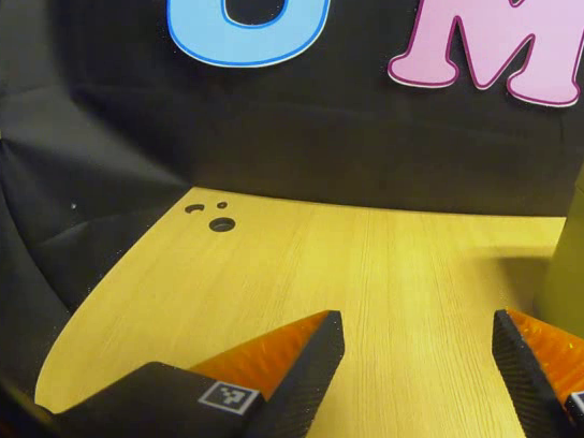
How far into the scene is the wooden table at pixel (x=370, y=283), counting from the camera?
[A] 145.6 centimetres
[B] 87.0 centimetres
[C] 52.0 centimetres
Answer:
[C] 52.0 centimetres
Compute the depth of the spot at (x=269, y=31) in camera coordinates.
[A] 24.7 centimetres
[B] 45.2 centimetres
[C] 82.8 centimetres
[D] 13.5 centimetres
Answer:
[B] 45.2 centimetres
Tell me the distance from the camera to the spot at (x=481, y=86).
[A] 84.5 centimetres
[B] 22.0 centimetres
[C] 43.2 centimetres
Answer:
[C] 43.2 centimetres
Which one is farther, camera-wise: the spot at (x=267, y=398) or the spot at (x=296, y=22)?
[A] the spot at (x=267, y=398)
[B] the spot at (x=296, y=22)
Answer:
[B] the spot at (x=296, y=22)
